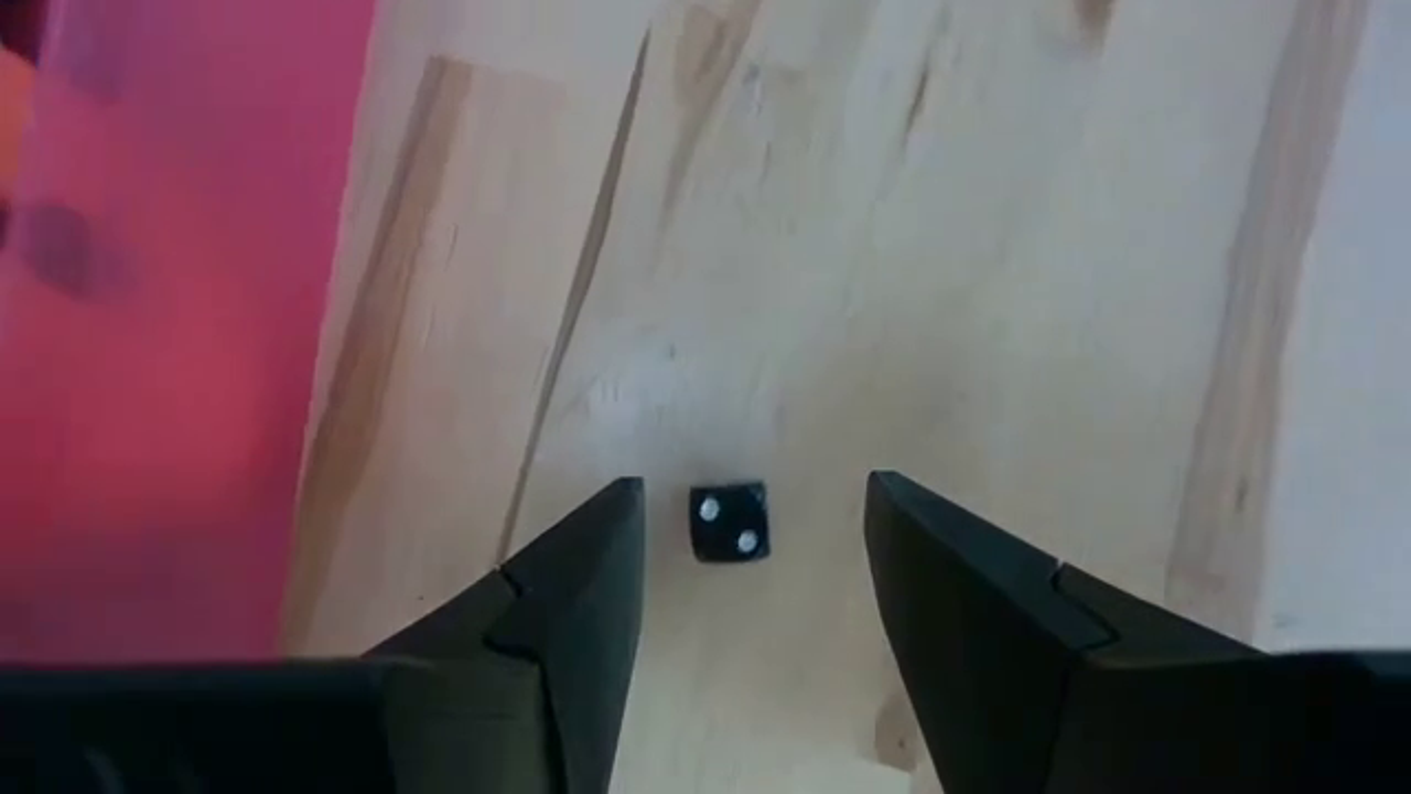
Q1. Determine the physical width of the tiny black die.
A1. 1.3 cm.

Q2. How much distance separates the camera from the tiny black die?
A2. 12.4 cm.

